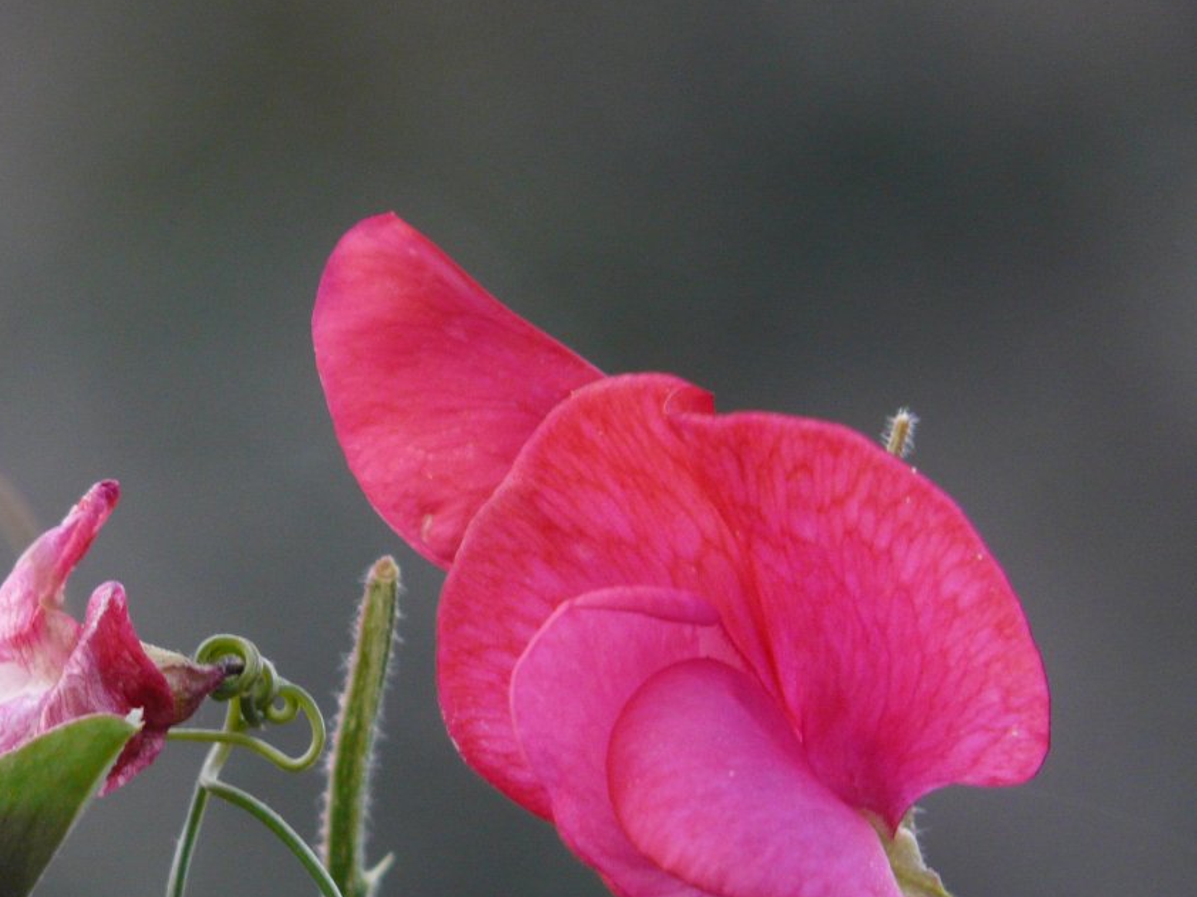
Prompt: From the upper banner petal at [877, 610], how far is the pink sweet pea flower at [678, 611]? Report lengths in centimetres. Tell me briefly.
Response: 0.8cm

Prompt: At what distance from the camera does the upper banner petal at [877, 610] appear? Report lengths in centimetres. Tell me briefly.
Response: 10.8cm or so.

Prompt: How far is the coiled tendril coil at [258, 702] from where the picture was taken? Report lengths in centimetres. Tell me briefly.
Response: Roughly 12.4cm from the viewpoint.

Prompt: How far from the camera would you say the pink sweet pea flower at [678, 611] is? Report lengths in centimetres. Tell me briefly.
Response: Close to 11.0cm.

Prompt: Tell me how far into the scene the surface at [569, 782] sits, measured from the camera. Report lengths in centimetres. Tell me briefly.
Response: Somewhere near 11.1cm.

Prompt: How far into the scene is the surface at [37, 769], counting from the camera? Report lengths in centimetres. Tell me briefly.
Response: It's roughly 10.2cm from the lens.

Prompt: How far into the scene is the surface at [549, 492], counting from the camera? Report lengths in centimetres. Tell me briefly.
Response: Depth: 11.0cm.

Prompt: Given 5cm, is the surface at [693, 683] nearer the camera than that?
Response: nope

